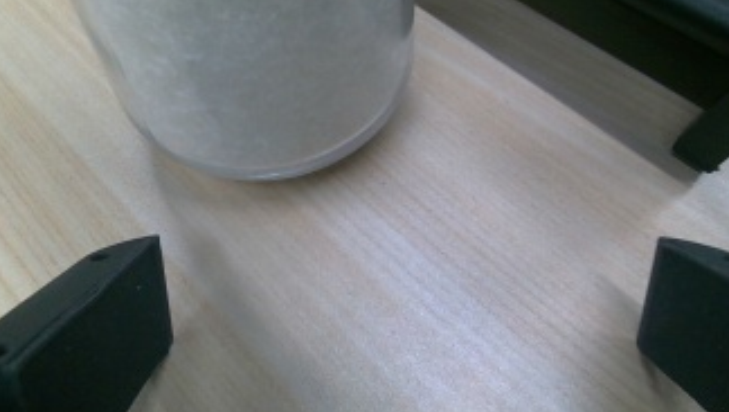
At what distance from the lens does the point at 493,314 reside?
0.138 m

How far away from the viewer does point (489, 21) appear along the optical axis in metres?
0.199

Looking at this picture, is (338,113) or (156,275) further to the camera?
(338,113)

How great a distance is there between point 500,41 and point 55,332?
180mm

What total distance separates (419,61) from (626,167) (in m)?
0.082

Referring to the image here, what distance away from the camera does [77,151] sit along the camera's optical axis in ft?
0.526

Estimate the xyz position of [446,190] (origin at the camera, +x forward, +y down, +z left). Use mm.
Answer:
(158, -5, -26)

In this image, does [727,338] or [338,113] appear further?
[338,113]

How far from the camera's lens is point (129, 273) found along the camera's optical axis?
8.1cm

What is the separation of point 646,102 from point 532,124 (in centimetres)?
4.6

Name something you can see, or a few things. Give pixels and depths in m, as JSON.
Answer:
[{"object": "white jar", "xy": [244, 55], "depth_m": 0.106}]

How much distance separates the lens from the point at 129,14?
0.323ft

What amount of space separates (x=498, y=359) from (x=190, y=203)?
0.335 ft

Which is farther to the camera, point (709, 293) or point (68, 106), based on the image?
point (68, 106)

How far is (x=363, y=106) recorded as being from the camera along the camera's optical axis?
0.447 ft

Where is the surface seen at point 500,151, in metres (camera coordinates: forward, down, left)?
(0.166, -0.018, -0.046)

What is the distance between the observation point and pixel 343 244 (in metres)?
0.147

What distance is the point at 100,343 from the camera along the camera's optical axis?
0.237 feet
